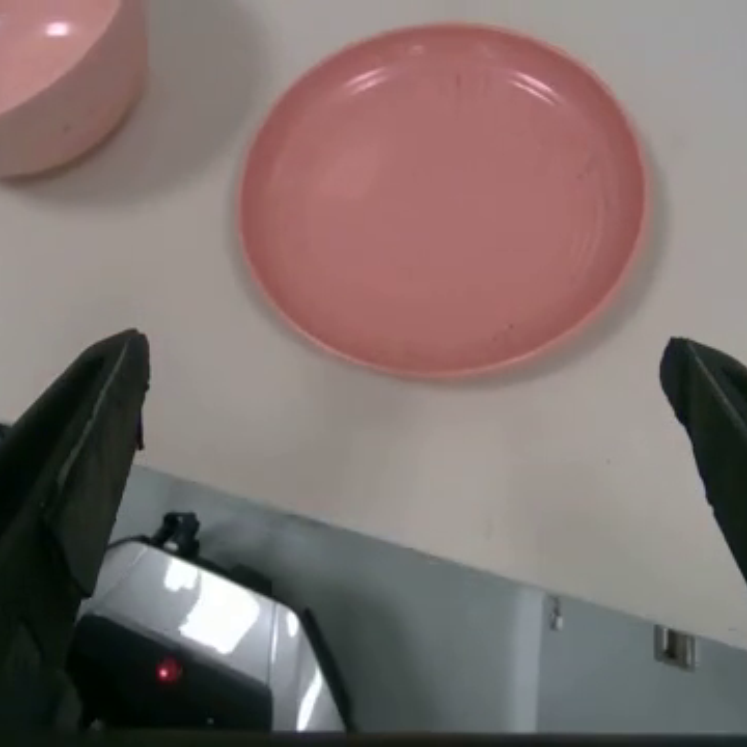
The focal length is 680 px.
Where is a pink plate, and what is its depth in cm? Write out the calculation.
Location: (443, 196)
Edges: (241, 201), (646, 201)
Apparent span = 646 - 241 = 405 px
Actual span: about 18.1 cm
Depth = focal length * actual span / apparent span = 680 * 18.1 / 405 = 30.4 cm
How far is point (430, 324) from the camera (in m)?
0.30
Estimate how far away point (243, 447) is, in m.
0.29
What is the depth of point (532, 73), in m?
0.33
